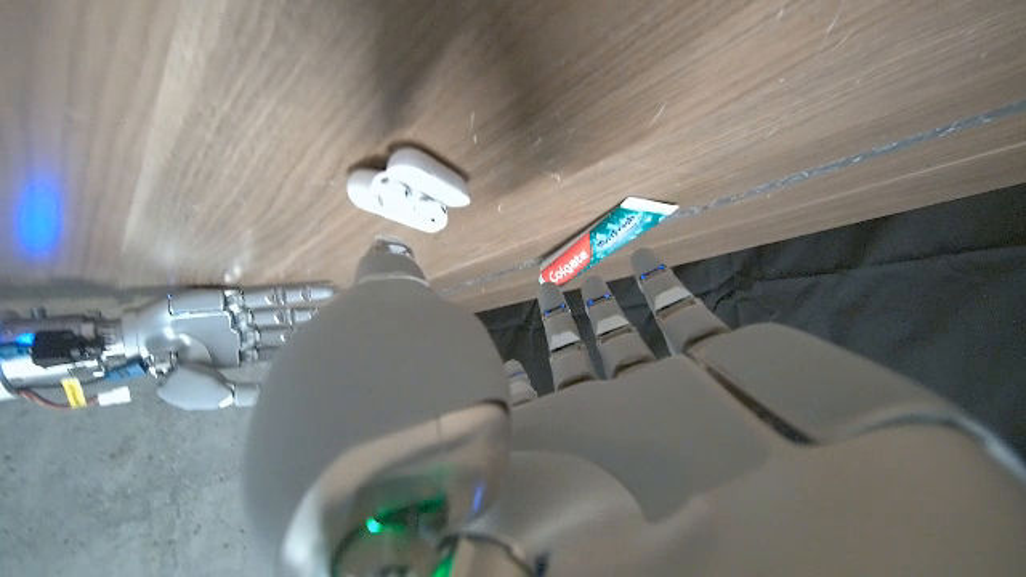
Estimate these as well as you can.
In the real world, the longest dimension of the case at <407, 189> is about 7 cm.
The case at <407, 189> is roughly 5 cm across.
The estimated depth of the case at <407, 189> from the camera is 20 cm.
